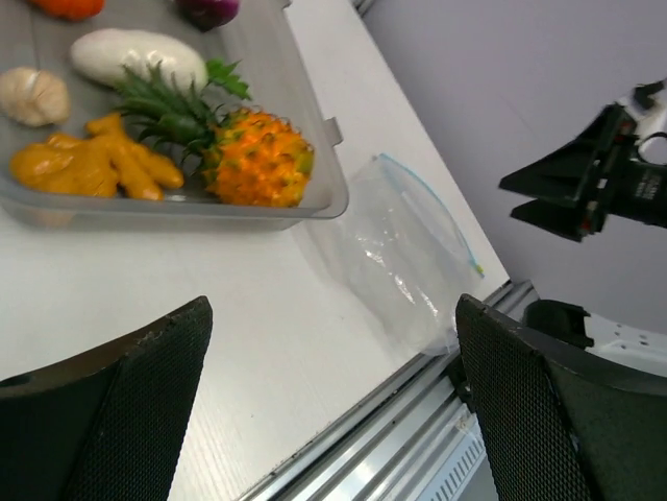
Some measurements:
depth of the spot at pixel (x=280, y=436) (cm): 35.9
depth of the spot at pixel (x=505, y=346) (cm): 10.5
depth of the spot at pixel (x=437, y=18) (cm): 85.1
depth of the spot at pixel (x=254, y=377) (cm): 36.8
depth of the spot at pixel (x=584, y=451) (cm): 7.2
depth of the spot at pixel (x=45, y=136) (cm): 33.5
